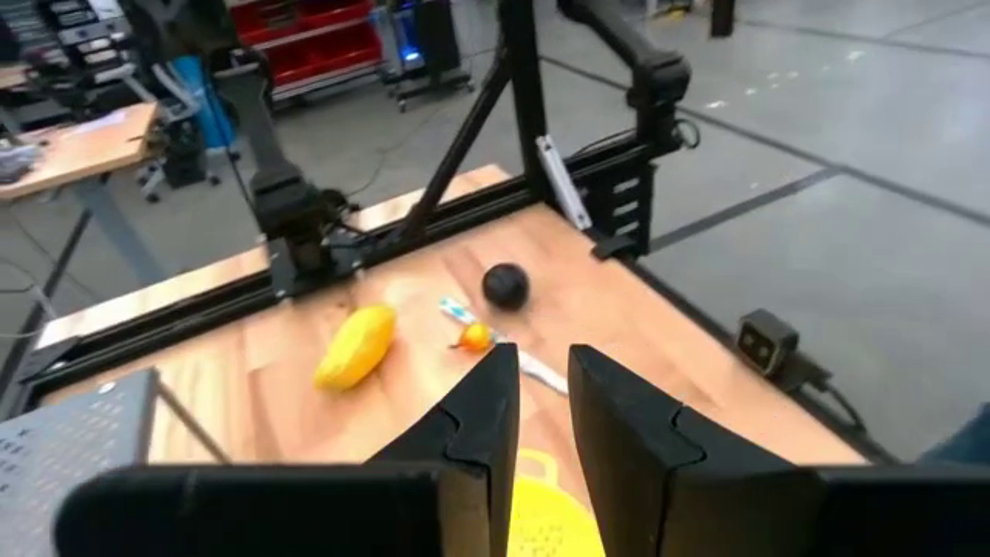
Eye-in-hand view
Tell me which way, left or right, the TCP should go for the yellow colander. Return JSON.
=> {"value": "right"}
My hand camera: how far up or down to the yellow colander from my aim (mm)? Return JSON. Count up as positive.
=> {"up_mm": -212}
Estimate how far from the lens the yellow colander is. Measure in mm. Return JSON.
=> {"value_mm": 333}
